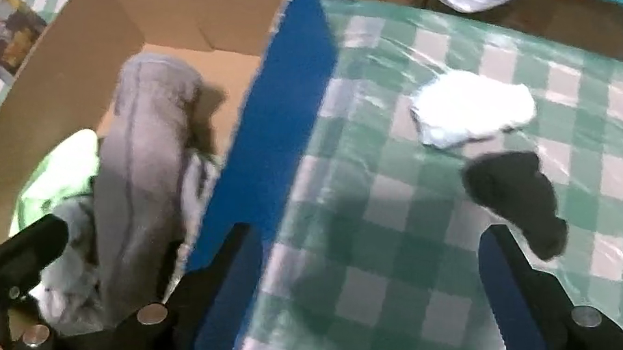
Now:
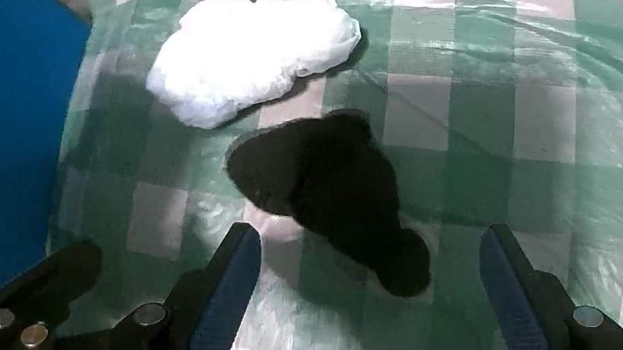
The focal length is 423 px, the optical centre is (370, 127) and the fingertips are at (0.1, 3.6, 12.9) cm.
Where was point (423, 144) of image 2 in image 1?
[557, 180]
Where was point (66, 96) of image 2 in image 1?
[315, 102]
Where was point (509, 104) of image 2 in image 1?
[599, 165]
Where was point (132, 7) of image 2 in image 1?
[368, 53]
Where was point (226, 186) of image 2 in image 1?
[451, 187]
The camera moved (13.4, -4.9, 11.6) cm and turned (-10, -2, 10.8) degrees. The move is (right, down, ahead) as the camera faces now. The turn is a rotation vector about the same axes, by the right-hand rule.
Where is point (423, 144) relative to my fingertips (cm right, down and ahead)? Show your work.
In image 1: (557, 180)
Lens distortion: too large to triangulate
Depth ≈ 18.7 cm
Right of the camera = (x - centre x) · depth / focal length = (423 - 370) · 18.7 / 423 = 2.3 cm
Down from the camera = (y - centre y) · depth / focal length = (144 - 127) · 18.7 / 423 = 0.8 cm
From the fingertips = (right, down, depth) - fingertips = (2.3, 0.8, 18.7) - (0.1, 3.6, 12.9) = (2.2, -2.8, 5.8) cm
Between the fingers? no
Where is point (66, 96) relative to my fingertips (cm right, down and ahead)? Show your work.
In image 1: (315, 102)
Lens distortion: too large to triangulate
Depth ≈ 19.5 cm
Right of the camera ≈ -17.3 cm
Down from the camera ≈ -1.8 cm
From the fingertips = (right, down, depth) - fingertips = (-17.3, -1.8, 19.5) - (0.1, 3.6, 12.9) = (-17.4, -5.4, 6.6) cm
Between the fingers? no
